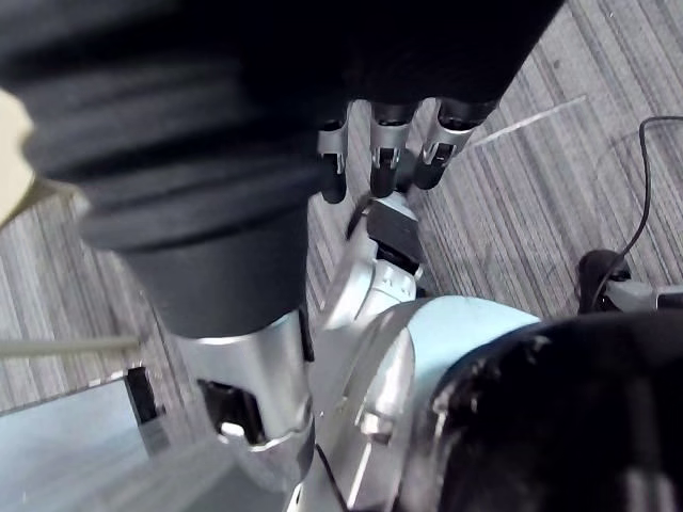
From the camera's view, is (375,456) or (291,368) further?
(375,456)

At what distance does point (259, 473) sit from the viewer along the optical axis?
0.240ft

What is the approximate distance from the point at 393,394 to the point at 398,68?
0.12 metres

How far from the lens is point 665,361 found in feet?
0.23

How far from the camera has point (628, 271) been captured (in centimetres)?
50.5

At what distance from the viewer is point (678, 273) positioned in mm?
491

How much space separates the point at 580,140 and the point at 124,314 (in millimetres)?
894

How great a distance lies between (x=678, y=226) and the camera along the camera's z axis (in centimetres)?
49.4

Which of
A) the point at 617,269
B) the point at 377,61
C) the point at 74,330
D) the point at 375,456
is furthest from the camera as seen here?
the point at 74,330

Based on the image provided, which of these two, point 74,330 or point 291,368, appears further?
point 74,330

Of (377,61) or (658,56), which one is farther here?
(658,56)

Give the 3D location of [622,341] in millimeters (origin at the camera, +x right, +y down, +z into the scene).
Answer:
(71, 18, 77)

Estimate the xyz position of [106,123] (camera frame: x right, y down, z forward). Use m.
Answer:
(-0.028, -0.018, 0.040)

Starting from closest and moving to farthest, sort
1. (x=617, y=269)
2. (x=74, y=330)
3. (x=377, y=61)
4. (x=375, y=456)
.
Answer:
(x=377, y=61), (x=375, y=456), (x=617, y=269), (x=74, y=330)

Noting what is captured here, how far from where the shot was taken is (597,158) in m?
0.52

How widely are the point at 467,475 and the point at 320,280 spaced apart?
1.689ft

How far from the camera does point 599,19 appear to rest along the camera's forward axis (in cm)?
52.7

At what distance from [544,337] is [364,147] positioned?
0.56 metres

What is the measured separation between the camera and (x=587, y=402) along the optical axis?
0.239 feet

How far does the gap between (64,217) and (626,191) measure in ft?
3.50

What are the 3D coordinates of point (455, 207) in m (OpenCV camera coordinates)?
(0.212, -0.104, 0.556)

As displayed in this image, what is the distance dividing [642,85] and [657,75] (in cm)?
3.0

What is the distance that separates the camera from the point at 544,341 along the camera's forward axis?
0.09 meters
